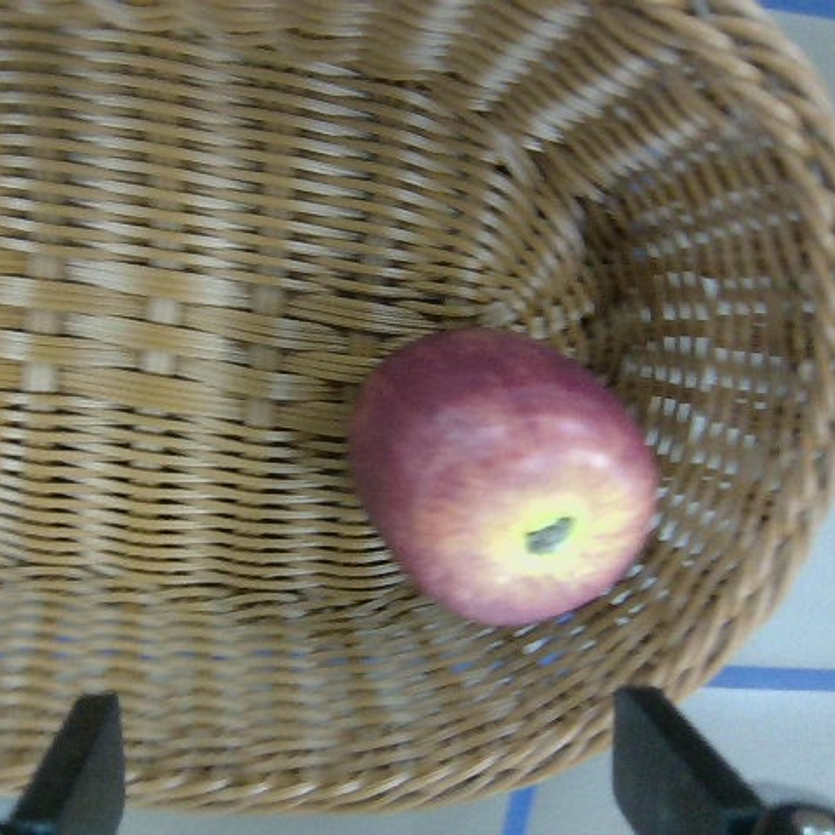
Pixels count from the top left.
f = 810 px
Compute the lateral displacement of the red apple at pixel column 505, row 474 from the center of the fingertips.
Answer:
About 3.8 cm to the right.
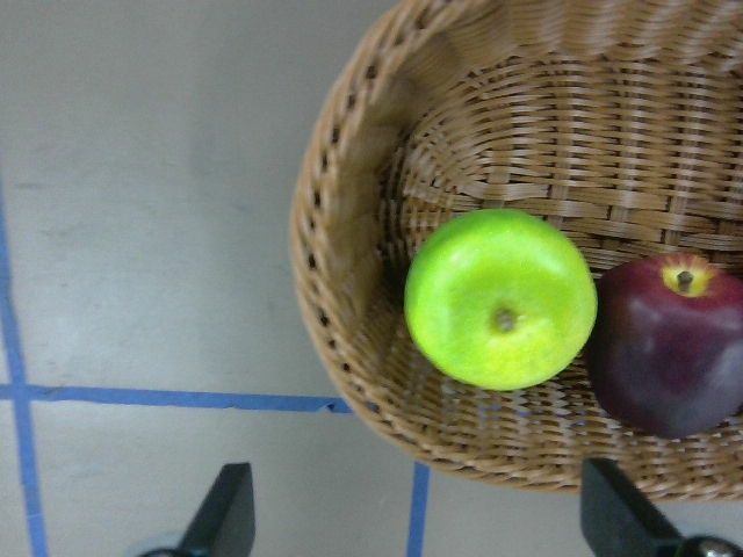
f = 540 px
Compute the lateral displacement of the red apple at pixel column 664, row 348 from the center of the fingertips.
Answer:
About 12.1 cm to the right.
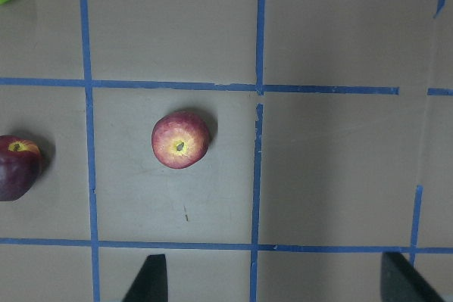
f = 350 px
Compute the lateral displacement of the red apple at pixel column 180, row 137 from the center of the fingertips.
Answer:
About 9.4 cm to the left.
